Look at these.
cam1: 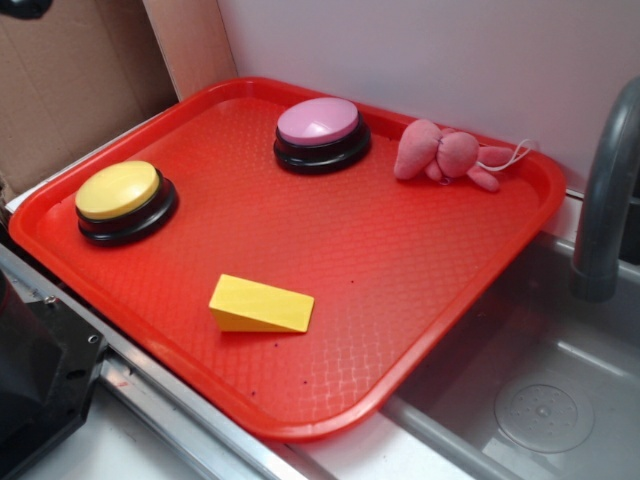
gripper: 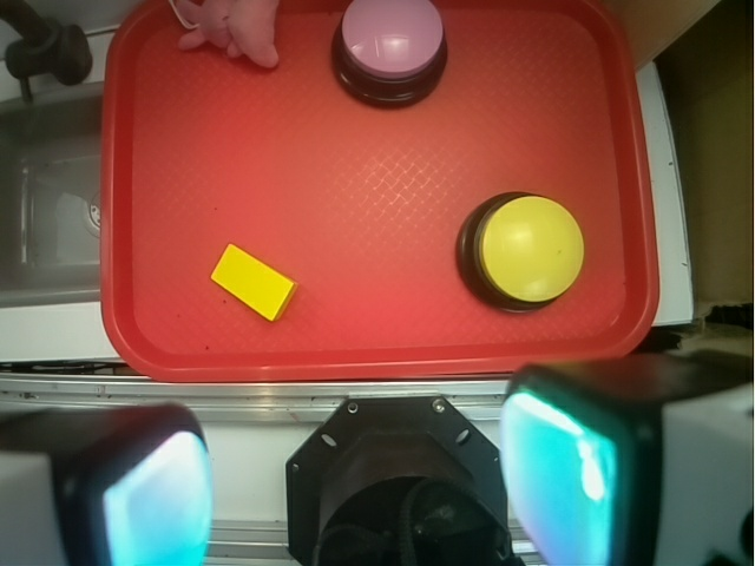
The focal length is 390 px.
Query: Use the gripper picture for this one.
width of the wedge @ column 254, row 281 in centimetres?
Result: 3.6 cm
